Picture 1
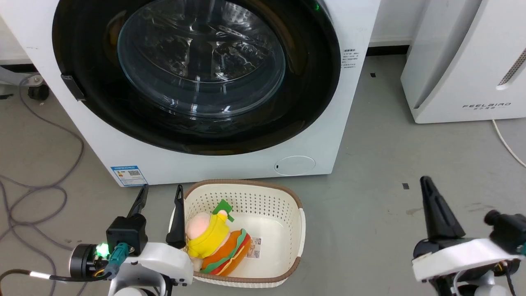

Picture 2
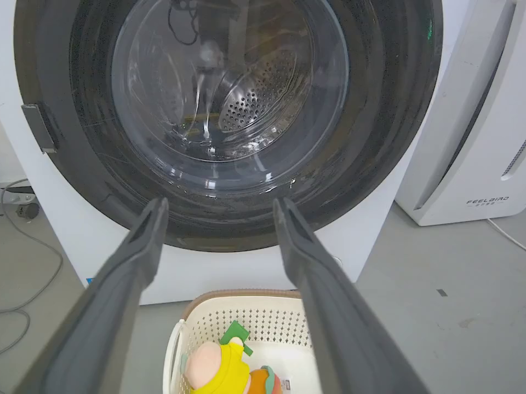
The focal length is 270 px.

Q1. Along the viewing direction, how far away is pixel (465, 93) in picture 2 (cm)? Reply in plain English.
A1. The camera is separated from pixel (465, 93) in picture 2 by 66.9 centimeters.

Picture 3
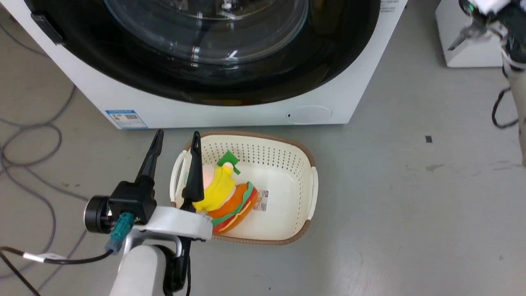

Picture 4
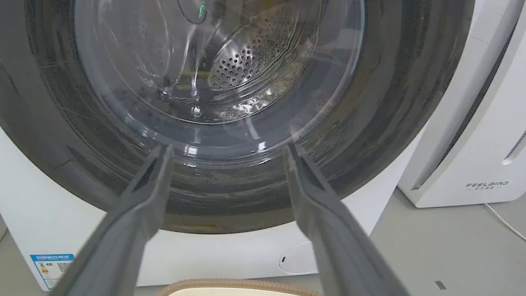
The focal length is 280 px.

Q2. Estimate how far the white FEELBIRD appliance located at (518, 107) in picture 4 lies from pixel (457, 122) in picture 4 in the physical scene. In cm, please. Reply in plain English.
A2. Pixel (457, 122) in picture 4 and the white FEELBIRD appliance located at (518, 107) in picture 4 are 11.9 centimeters apart.

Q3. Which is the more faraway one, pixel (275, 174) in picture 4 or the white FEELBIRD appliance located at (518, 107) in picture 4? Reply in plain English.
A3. Looking at pixel (275, 174) in picture 4 and the white FEELBIRD appliance located at (518, 107) in picture 4, the one further back is the white FEELBIRD appliance located at (518, 107) in picture 4.

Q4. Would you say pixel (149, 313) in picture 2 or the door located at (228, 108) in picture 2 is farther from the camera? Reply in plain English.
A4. For pixel (149, 313) in picture 2 versus the door located at (228, 108) in picture 2, the deeper object is pixel (149, 313) in picture 2.

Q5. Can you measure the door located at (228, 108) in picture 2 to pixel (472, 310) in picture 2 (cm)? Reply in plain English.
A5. The distance from the door located at (228, 108) in picture 2 to pixel (472, 310) in picture 2 is 72.3 centimeters.

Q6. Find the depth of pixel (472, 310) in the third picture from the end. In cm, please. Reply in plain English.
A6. By my estimate, pixel (472, 310) in the third picture from the end is 67.2 centimeters from the camera.

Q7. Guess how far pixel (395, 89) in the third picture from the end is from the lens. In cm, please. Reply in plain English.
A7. The range from the camera to pixel (395, 89) in the third picture from the end is 34.5 centimeters.

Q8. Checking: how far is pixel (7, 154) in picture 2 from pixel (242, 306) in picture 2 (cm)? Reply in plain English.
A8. In the real scene, pixel (7, 154) in picture 2 and pixel (242, 306) in picture 2 are separated by 95.1 centimeters, point to point.

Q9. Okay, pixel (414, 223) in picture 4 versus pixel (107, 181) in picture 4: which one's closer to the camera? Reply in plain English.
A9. In the comparison between pixel (414, 223) in picture 4 and pixel (107, 181) in picture 4, the closer to the camera is pixel (107, 181) in picture 4.

